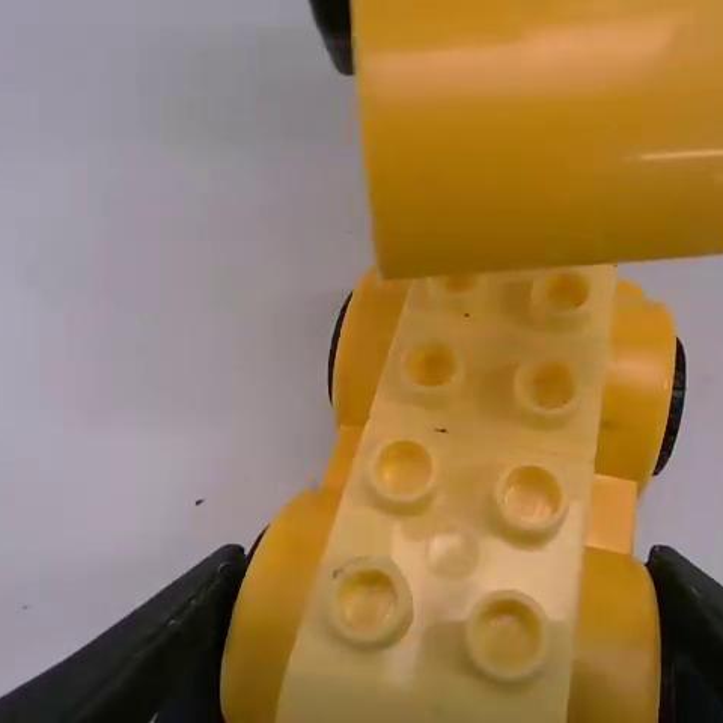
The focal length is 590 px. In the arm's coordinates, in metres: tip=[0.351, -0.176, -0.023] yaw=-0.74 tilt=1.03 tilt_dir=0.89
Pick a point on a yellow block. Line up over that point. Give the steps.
Yellow block: pixel (543, 131)
Going straight down, the gripper lands at: (440, 580)
Gap right in the image ≈ 0.016 m
Gap up in the image ≈ 0.018 m
Image right, in the arm's axes = (cos(yaw), sin(yaw)) = (cos(-0.74), sin(-0.74)) = (0.738, -0.674)
Image up, in the arm's axes = (-sin(yaw), cos(yaw)) = (0.674, 0.738)
Move = gap right × image right + gap up × image up = 0.016 × (0.738, -0.674) + 0.018 × (0.674, 0.738) = (0.024, 0.002) m
New position = tip + move = (0.351, -0.176) + (0.024, 0.002) = (0.375, -0.174) m
Length of the move = √(0.024² + 0.002²) = 0.024 m
Lined up to begin with (within 0.02 m)? 0.024 ≥ 0.02, so no
